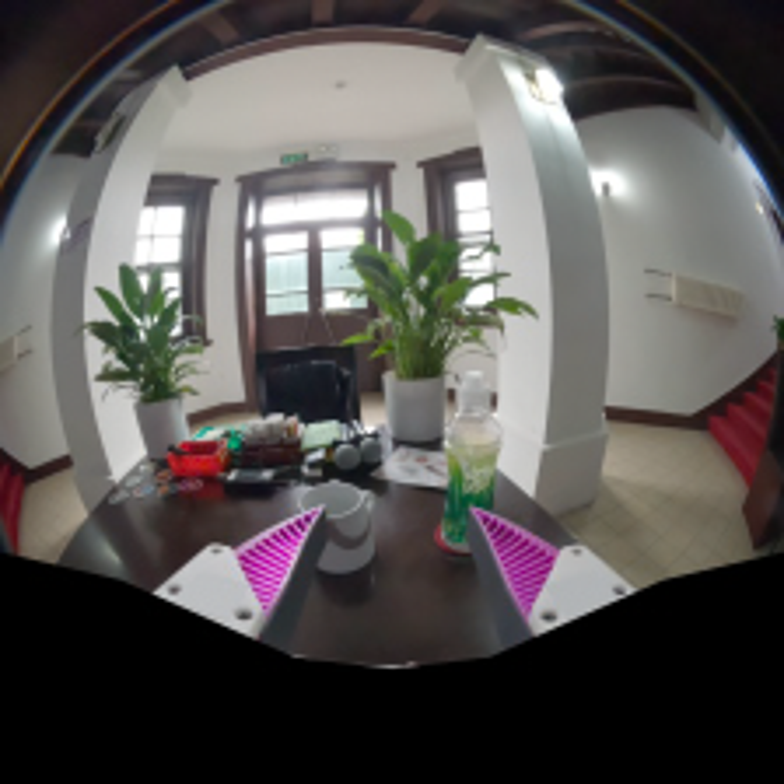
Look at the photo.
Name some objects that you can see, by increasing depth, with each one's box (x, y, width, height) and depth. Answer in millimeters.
- green plastic bottle: [434, 371, 70, 182], 322 mm
- gray mug: [301, 480, 73, 94], 329 mm
- red plastic basket: [168, 438, 63, 38], 551 mm
- white paper: [371, 448, 77, 42], 609 mm
- potted green plant: [343, 210, 193, 231], 717 mm
- black chair: [256, 346, 104, 78], 1139 mm

